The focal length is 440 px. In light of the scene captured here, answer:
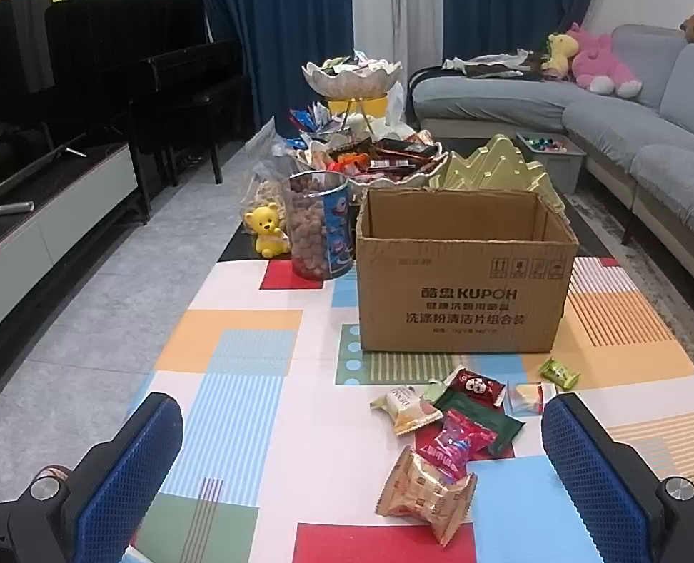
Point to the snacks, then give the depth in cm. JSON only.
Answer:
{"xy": [457, 429], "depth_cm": 37.9}

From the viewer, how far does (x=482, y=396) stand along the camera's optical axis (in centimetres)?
44.0

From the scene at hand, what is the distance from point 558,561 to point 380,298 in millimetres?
321

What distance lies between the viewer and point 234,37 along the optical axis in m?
2.57

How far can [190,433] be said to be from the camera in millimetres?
433

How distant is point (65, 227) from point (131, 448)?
1.57m

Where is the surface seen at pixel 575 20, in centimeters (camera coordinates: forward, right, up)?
(229.8, 153.4, 176.8)

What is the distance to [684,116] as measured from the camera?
1.54 m

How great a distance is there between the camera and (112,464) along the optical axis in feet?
0.25

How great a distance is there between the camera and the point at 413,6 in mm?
2409

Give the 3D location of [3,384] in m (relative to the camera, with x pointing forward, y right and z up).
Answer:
(1.037, -1.074, -0.328)

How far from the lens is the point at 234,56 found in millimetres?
2507

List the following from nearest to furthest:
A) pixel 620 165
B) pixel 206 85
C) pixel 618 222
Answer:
pixel 620 165
pixel 618 222
pixel 206 85

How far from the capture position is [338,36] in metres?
2.48

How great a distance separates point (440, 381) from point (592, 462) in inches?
15.71

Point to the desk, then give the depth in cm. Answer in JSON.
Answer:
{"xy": [239, 415], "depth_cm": 45.3}

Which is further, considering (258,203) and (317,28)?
(317,28)

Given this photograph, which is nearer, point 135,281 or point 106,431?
point 106,431

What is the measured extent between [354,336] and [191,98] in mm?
1968

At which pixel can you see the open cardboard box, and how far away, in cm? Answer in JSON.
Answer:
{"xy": [464, 280], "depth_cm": 44.6}
